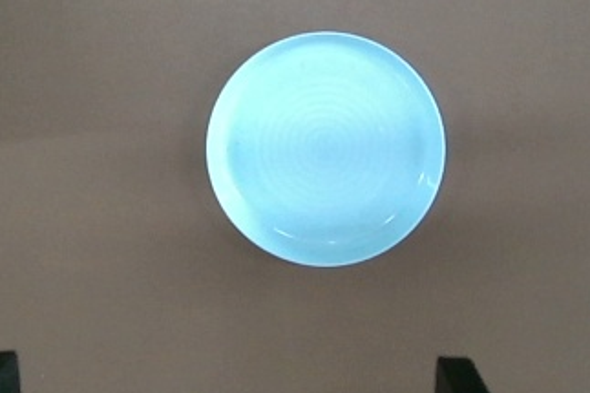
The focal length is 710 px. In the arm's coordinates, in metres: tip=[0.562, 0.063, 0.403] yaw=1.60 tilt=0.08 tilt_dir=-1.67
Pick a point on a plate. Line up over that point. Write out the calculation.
Plate: pixel (324, 148)
Going straight down, the gripper lands at: (302, 136)
Offset right in the picture ≈ 0.018 m
Offset up in the picture ≈ -0.010 m
Picture right, in the arm's axes = (cos(yaw), sin(yaw)) = (cos(1.60), sin(1.60)) = (-0.029, 1.000)
Picture up, in the arm's axes = (-sin(yaw), cos(yaw)) = (-1.000, -0.029)
Move = offset right · picture right + offset up · picture up = 0.018 · (-0.029, 1.000) + (-0.010) · (-1.000, -0.029) = (0.009, 0.018) m
Target = tip + move = (0.562, 0.063) + (0.009, 0.018) = (0.571, 0.081) m
Distance to move = √(0.009² + 0.018²) = 0.02012 m
Lined up to begin with (within 0.02 m)? 0.02012 ≥ 0.02, so no
